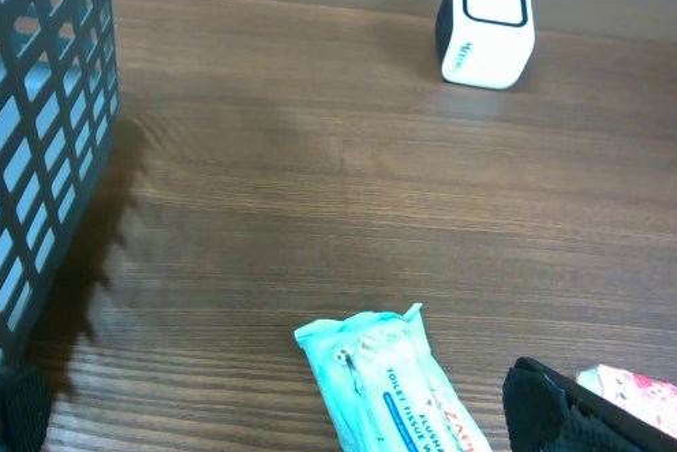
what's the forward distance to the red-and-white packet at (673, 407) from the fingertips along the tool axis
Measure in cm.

About 11.2 cm, forward only.

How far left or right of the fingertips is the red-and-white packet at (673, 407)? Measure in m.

It's 0.228 m to the right.

